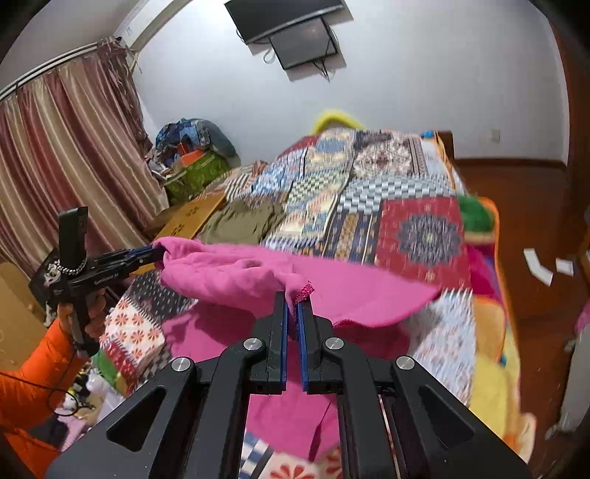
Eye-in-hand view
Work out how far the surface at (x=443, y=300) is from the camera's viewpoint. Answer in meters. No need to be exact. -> Approx. 0.25 m.
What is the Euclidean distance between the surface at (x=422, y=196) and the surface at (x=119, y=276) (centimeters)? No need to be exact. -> Approx. 52 cm.
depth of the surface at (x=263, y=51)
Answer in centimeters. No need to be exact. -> Approx. 117 cm.
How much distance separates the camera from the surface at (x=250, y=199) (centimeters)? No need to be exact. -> Approx. 79 cm.
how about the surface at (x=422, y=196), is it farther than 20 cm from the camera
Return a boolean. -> True
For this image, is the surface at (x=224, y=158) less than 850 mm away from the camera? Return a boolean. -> False
